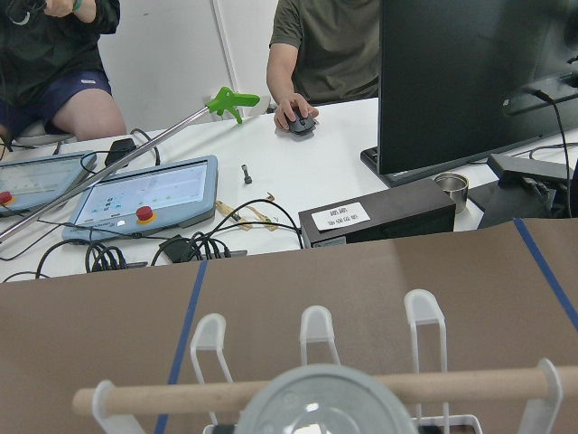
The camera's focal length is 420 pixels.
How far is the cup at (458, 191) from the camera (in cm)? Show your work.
Real size ≈ 6.1 cm
Edge pixels: (446, 172), (465, 202)
Size in pixels = √((465 - 446)² + (202 - 172)²) = 36 px
Depth = focal length × real size / size in pixels = 420 × 6.1 / 36 = 71.2 cm
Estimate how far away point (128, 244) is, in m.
0.778
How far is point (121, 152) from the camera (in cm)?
106.2
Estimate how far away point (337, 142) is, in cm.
97.0
